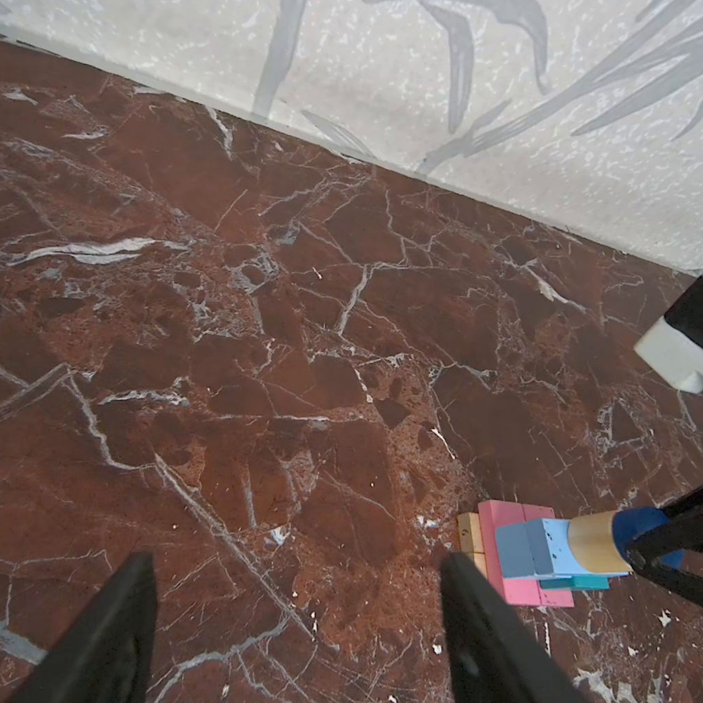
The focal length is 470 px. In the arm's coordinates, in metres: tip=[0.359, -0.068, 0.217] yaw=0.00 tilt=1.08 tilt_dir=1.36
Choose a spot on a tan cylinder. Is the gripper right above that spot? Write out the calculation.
Tan cylinder: pixel (594, 550)
Going straight down, the gripper lands at: (165, 622)
Error right in the image ≈ 0.226 m
Error up in the image ≈ 0.031 m
Image right, in the arm's axes = (cos(yaw), sin(yaw)) = (cos(0.00), sin(0.00)) = (1.000, 0.000)
Image up, in the arm's axes = (-sin(yaw), cos(yaw)) = (0.000, 1.000)
Move = error right · image right + error up · image up = 0.226 · (1.000, 0.000) + 0.031 · (0.000, 1.000) = (0.226, 0.031) m
New position = tip + move = (0.359, -0.068) + (0.226, 0.031) = (0.585, -0.037) m
Distance to move = √(0.226² + 0.031²) = 0.228 m
Lined up (within 0.02 m)? 0.228 ≥ 0.02, so no
